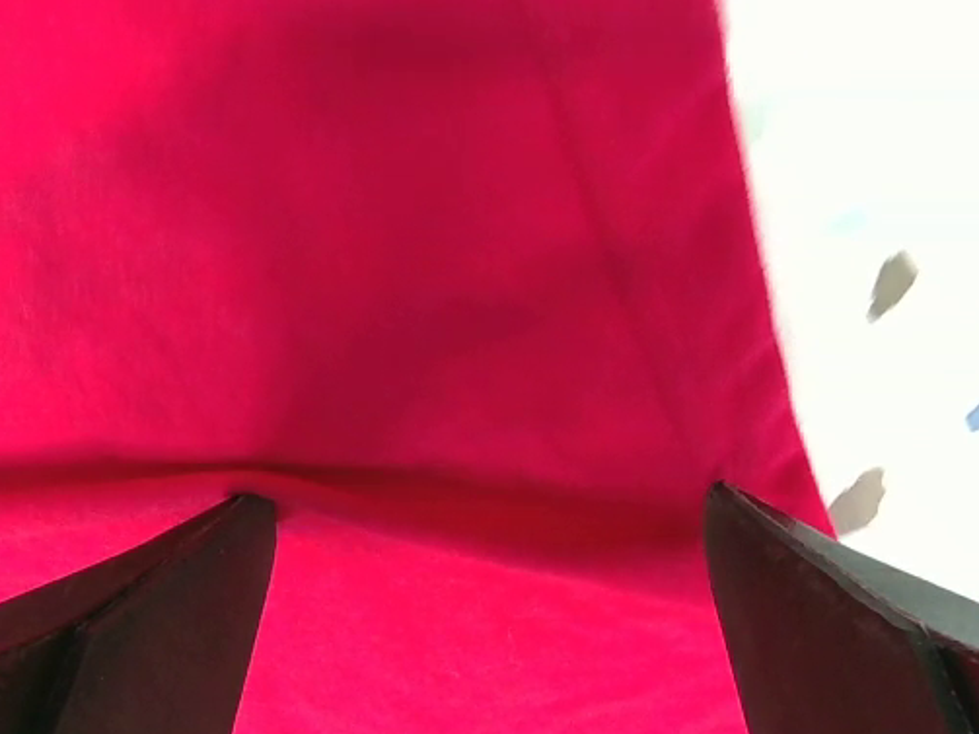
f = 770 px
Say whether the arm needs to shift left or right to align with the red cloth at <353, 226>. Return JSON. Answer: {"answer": "left"}
